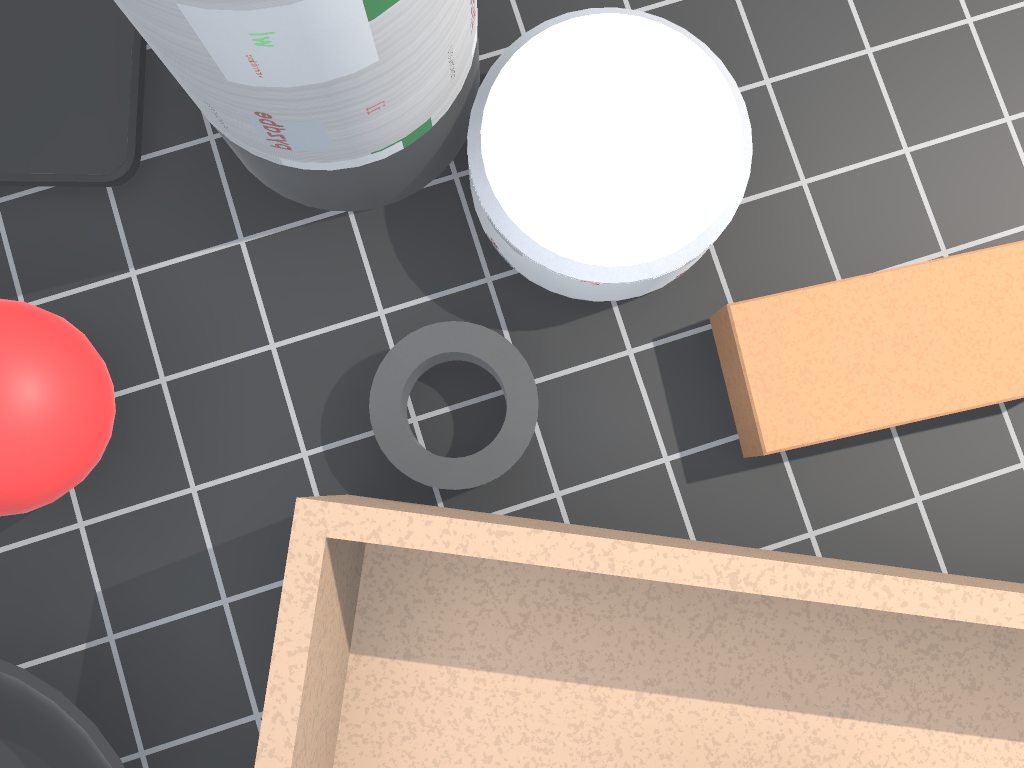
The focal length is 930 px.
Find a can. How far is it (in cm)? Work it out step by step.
Position in the image: (607, 153)
Endpoints: (468, 160), (752, 147)
Span in the image = √((752 - 468)² + (160 - 147)²) = 284 px
Physical span ≈ 8.4 cm
Distance = focal length · physical span / span in the image = 930 · 8.4 / 284 = 27.5 cm
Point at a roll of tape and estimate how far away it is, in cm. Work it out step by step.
Position in the image: (431, 354)
Endpoints: (394, 465), (513, 346)
Span in the image = √((513 - 394)² + (465 - 346)²) = 168 px
Physical span ≈ 5.0 cm
Distance = focal length · physical span / span in the image = 930 · 5.0 / 168 = 27.7 cm
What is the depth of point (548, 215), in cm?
26.8
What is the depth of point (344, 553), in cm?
24.9
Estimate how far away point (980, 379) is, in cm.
27.6
